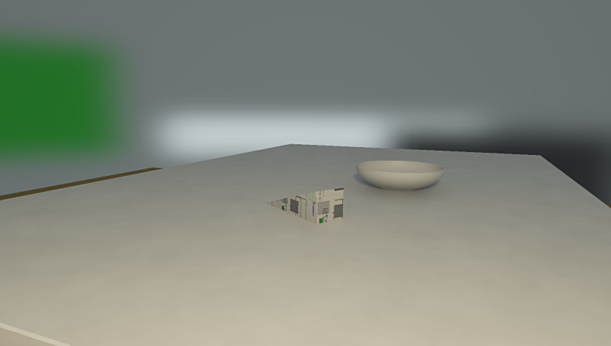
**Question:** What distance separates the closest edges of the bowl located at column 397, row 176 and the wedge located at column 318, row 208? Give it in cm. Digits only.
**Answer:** 16.4

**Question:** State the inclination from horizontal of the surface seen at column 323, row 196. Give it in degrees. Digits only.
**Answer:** 90

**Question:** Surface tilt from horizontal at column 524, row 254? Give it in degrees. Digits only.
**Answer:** 0

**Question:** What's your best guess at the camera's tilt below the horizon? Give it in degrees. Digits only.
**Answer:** 9

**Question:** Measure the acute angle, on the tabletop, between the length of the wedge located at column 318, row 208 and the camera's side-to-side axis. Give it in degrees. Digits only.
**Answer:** 56

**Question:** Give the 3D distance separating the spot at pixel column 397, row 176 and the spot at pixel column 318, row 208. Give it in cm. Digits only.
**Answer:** 23.8

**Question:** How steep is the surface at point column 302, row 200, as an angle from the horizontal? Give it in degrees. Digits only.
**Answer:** 90

